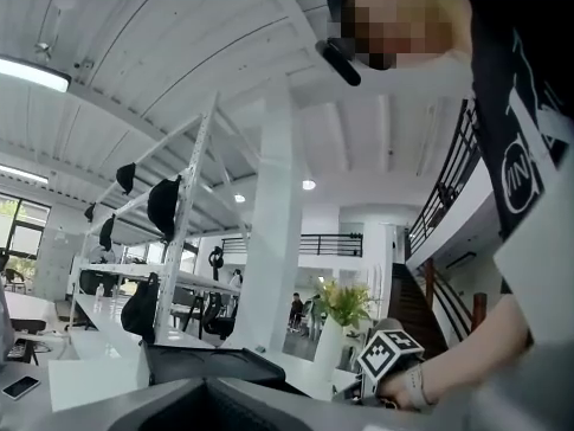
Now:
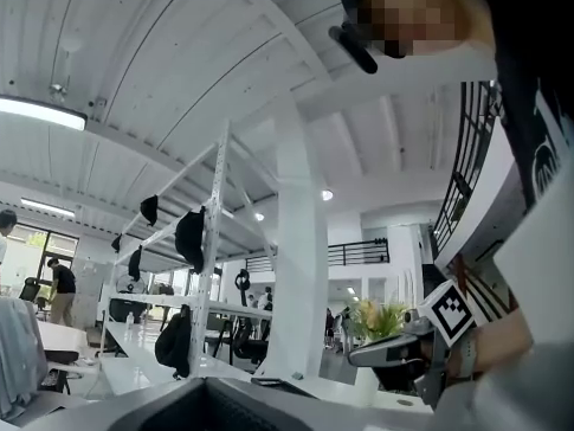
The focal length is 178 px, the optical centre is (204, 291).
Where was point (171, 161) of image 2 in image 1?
[153, 131]
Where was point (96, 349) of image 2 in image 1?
[65, 323]
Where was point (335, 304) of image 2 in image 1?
[305, 291]
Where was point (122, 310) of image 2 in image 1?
[92, 282]
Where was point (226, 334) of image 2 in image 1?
[196, 310]
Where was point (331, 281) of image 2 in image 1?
[304, 268]
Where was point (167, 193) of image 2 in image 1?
[145, 162]
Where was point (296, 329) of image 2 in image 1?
[262, 306]
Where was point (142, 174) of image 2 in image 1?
[122, 142]
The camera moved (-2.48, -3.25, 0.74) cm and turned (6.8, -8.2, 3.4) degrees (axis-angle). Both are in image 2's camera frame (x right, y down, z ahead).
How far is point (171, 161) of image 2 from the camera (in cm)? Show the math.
In image 1: (153, 131)
Lens distortion: too large to triangulate
Depth by eye ≈ 208.2 cm
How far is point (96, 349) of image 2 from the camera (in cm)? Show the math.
In image 1: (65, 323)
Lens distortion: too large to triangulate
Depth by eye ≈ 285.0 cm
